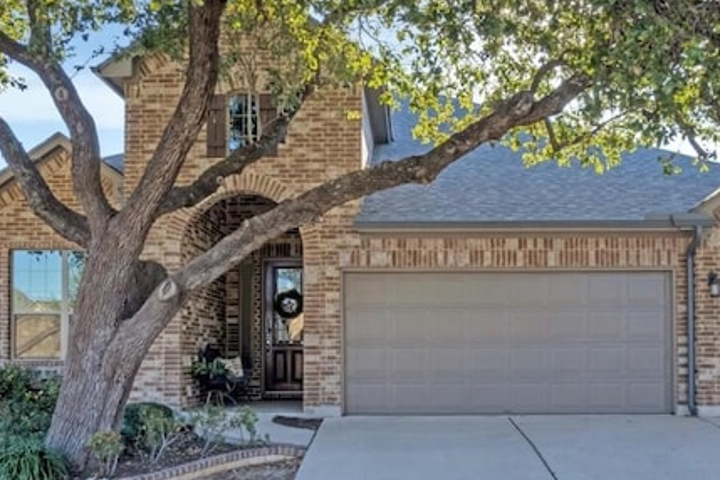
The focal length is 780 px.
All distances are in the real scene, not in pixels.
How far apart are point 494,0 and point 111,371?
4900mm

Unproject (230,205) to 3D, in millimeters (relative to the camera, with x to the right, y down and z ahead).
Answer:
(-2198, -591, 13658)

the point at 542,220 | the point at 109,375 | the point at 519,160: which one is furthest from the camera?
the point at 519,160

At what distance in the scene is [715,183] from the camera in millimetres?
11908

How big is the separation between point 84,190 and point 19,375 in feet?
10.0

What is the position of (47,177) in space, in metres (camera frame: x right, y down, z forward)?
(-4.62, -0.94, 12.08)

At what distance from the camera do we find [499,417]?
10762mm

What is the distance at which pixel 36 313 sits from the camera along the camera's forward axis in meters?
12.1

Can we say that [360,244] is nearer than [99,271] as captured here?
No

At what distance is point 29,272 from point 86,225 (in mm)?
4417

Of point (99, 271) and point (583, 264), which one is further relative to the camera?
point (583, 264)

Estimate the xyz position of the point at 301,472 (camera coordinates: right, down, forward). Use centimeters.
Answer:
(-56, 226, 768)

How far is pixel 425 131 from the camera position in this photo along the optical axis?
10.8m

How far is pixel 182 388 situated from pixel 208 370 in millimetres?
532

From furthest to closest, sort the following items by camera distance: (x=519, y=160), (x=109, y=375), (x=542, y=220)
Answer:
(x=519, y=160) > (x=542, y=220) > (x=109, y=375)

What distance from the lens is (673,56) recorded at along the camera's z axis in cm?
618

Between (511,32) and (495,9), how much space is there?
0.94 feet

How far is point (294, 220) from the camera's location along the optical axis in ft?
25.3

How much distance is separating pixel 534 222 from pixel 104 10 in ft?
19.8

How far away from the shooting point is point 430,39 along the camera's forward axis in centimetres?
866

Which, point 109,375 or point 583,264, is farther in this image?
point 583,264

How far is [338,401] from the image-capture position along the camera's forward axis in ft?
36.3

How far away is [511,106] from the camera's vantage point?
7424 mm
